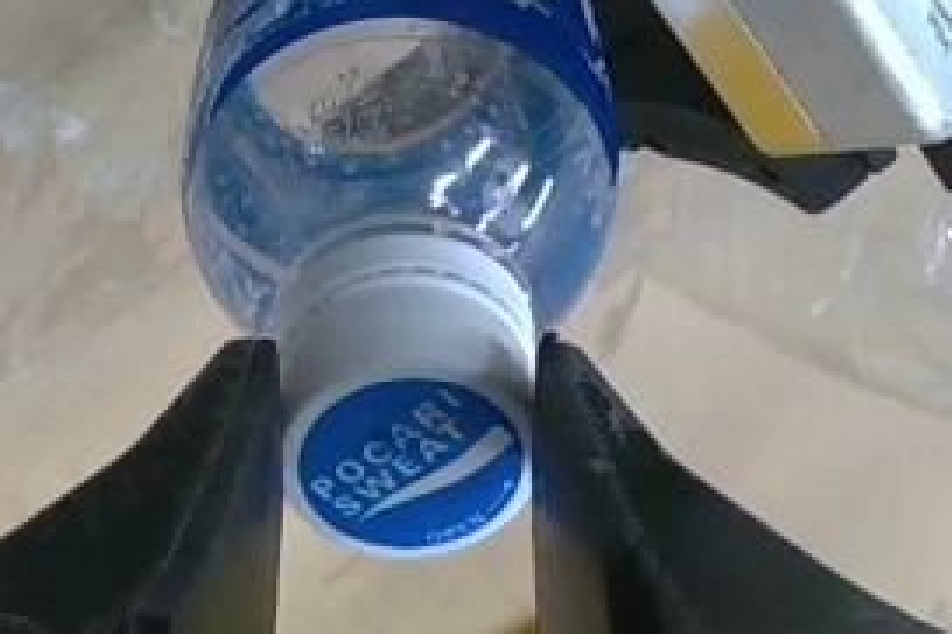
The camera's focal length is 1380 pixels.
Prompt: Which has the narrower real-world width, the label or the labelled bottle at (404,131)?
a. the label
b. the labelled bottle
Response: a

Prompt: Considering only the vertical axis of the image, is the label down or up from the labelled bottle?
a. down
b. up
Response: a

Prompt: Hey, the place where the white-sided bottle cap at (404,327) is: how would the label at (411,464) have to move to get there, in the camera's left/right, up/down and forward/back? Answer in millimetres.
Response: 1 mm left / 14 mm up / 0 mm forward.

